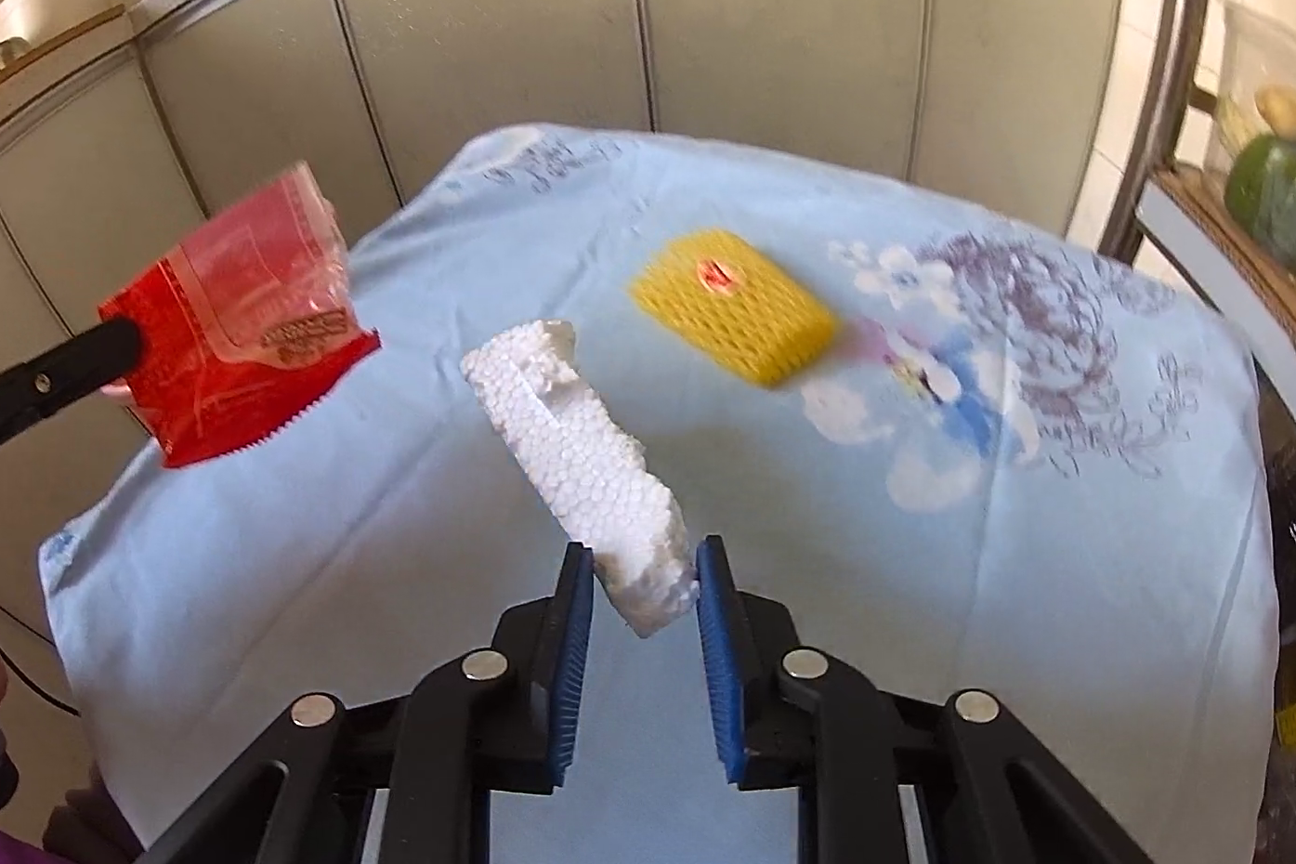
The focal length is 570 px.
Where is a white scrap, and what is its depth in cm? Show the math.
Location: (575, 456)
Edge pixels: (546, 502), (640, 445)
Apparent span = sqrt((640 - 546)^2 + (502 - 445)^2) = 110 px
Real span: about 2.7 cm
Distance from the camera = focal length * real span / apparent span = 570 * 2.7 / 110 = 14.0 cm
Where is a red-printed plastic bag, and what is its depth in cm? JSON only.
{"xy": [245, 318], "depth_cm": 14.7}
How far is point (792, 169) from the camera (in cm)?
30.6
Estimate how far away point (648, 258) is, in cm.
27.7
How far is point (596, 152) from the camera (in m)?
0.335
